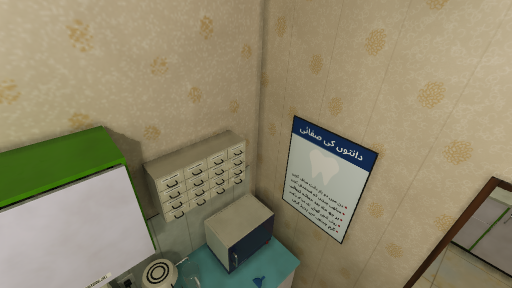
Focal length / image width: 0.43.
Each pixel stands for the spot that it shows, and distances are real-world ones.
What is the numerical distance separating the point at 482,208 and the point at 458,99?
8.432ft

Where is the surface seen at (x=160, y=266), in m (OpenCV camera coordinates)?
(-0.542, 0.696, 1.306)

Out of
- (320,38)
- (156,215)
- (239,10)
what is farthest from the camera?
(156,215)

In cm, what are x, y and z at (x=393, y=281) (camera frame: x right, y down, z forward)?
(74.3, 74.3, 124.3)

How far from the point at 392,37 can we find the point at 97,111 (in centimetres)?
117.1

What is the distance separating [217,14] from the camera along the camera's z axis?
108.0 centimetres

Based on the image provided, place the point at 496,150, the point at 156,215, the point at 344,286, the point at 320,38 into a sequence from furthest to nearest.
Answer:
1. the point at 344,286
2. the point at 156,215
3. the point at 320,38
4. the point at 496,150

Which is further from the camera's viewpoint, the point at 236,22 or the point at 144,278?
the point at 144,278

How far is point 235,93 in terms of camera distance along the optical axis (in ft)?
4.482

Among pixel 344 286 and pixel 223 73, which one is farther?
pixel 344 286

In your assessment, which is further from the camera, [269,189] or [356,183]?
[269,189]

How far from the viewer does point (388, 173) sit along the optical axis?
1050mm

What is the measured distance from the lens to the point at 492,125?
73.7cm

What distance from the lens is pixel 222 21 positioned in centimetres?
111.2

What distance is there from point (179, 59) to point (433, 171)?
117.1 cm

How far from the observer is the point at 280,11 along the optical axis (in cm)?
117.2

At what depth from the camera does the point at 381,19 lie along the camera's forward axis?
859mm

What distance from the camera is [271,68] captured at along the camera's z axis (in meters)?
1.355

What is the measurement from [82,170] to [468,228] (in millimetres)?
3642

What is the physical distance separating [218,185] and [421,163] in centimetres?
100.9

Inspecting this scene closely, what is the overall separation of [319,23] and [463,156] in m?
0.777

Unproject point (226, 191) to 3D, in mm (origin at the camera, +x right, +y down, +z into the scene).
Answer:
(-219, 352, 1704)

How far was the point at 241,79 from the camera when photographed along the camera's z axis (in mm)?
1351
